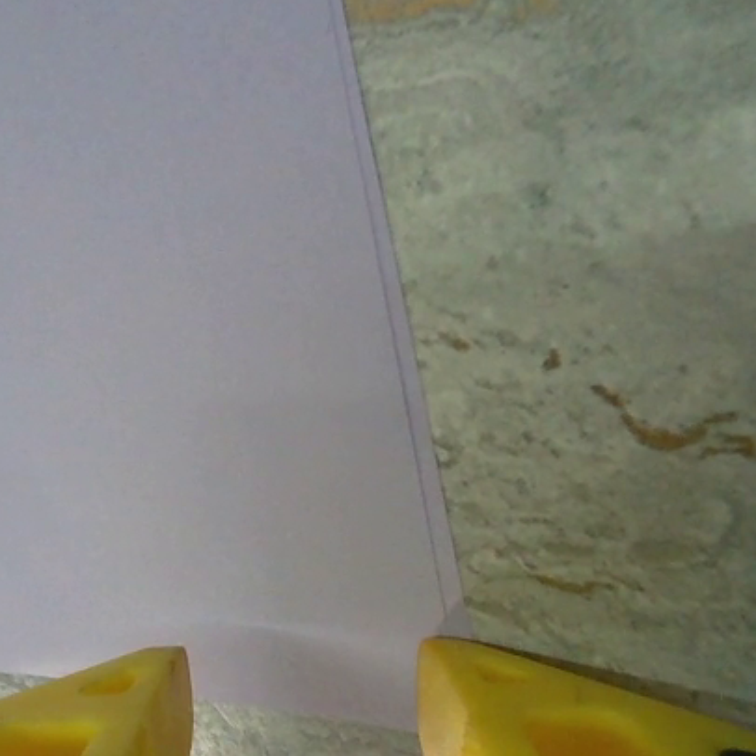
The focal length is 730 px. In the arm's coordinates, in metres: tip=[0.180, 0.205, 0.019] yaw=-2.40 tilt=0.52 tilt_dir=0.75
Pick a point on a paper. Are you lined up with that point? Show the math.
Paper: pixel (71, 189)
Where the gripper would land: (336, 638)
Gap right in the image ~ -0.034 m
Gap up in the image ~ 0.058 m
Image right, in the arm's axes = (cos(yaw), sin(yaw)) = (cos(-2.40), sin(-2.40)) = (-0.737, -0.675)
Image up, in the arm's axes = (-sin(yaw), cos(yaw)) = (0.675, -0.737)
Move = gap right * image right + gap up * image up = -0.034 * (-0.737, -0.675) + 0.058 * (0.675, -0.737) = (0.064, -0.020) m
Target = tip + move = (0.180, 0.205) + (0.064, -0.020) = (0.244, 0.185) m
Length of the move = sqrt(0.064**2 + (-0.020)**2) = 0.067 m
Lined up (within 0.02 m)? 0.067 >= 0.02, so no
